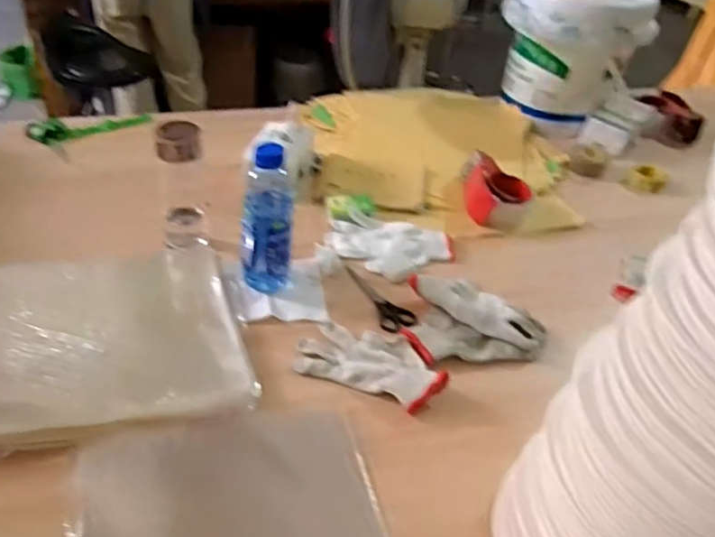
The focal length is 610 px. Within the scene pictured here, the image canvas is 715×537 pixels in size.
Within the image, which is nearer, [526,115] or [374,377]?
[374,377]

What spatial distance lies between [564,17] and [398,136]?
14.62 inches

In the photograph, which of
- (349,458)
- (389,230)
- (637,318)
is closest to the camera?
(637,318)

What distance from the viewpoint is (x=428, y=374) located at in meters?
0.729

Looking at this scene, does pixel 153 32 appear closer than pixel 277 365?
No

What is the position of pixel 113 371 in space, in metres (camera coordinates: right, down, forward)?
(-0.298, 0.125, 0.705)

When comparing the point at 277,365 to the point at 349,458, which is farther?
the point at 277,365

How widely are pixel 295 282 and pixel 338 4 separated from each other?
70.5 cm

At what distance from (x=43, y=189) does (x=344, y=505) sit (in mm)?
795

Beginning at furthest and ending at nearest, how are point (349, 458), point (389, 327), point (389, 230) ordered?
1. point (389, 230)
2. point (389, 327)
3. point (349, 458)

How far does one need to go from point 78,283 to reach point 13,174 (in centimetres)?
37.0

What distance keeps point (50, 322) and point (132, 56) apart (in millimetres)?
1791

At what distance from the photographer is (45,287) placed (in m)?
0.752

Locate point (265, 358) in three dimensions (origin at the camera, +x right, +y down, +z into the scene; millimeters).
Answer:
(-115, 113, 742)

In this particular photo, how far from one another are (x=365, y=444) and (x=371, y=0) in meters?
1.073

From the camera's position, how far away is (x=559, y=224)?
1093 millimetres

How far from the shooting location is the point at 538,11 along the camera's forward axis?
1.277 meters

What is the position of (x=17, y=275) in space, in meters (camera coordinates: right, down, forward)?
(-0.428, 0.009, 0.728)

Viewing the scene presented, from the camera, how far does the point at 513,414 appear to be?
2.299ft

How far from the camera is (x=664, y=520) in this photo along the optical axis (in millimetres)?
418

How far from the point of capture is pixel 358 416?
27.35 inches

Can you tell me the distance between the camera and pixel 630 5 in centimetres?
124.4

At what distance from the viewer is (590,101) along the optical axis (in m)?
1.323
